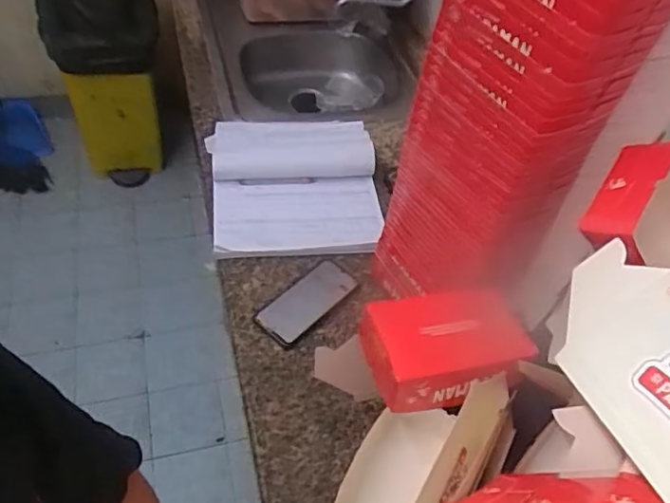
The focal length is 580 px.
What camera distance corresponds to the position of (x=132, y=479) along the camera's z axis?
449 millimetres

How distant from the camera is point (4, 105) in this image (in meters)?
2.41

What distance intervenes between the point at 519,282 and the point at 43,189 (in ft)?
6.71

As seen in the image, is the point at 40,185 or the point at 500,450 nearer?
the point at 500,450

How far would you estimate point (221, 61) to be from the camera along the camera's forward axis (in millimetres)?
1474

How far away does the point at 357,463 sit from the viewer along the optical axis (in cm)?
68.1

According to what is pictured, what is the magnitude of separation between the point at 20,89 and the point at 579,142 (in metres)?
2.53

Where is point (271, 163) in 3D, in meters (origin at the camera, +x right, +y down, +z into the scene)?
(-0.120, -0.167, 1.103)

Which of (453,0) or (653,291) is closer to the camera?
(653,291)

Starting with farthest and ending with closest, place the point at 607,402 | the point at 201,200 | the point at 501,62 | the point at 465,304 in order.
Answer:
1. the point at 201,200
2. the point at 465,304
3. the point at 501,62
4. the point at 607,402

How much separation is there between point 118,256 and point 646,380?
6.456 feet

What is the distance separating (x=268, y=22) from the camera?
154.7 cm

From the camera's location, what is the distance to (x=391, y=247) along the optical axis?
881mm

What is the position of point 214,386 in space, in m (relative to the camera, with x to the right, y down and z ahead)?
(-0.360, 0.406, 1.740)

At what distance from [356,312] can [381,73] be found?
89.1 cm

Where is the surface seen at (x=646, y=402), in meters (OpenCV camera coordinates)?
(0.243, 0.118, 0.453)

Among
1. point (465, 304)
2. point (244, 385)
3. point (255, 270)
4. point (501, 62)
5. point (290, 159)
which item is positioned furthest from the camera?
point (290, 159)

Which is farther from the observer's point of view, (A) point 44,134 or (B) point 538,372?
(A) point 44,134

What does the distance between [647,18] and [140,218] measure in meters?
1.99

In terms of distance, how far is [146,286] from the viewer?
2034mm

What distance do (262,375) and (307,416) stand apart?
0.293 ft

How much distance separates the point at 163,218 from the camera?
221.4 centimetres

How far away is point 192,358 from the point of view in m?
1.81
